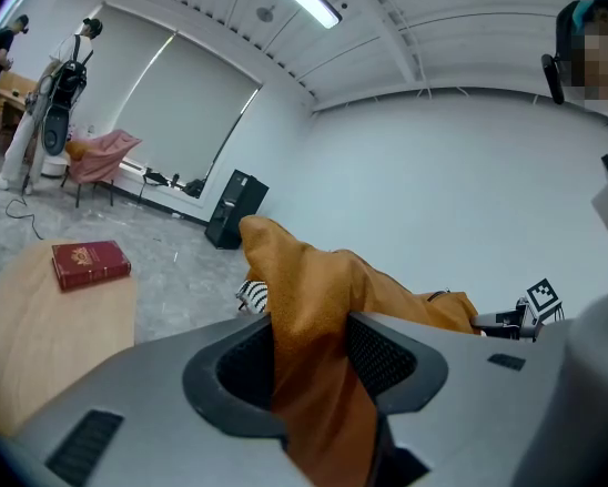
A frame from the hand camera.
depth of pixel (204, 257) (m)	1.79
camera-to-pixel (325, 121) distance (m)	2.36
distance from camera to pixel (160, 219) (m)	1.94
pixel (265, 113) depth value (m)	2.29
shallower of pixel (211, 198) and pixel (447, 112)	pixel (447, 112)
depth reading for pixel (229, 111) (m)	2.13
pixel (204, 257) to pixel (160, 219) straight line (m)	1.00
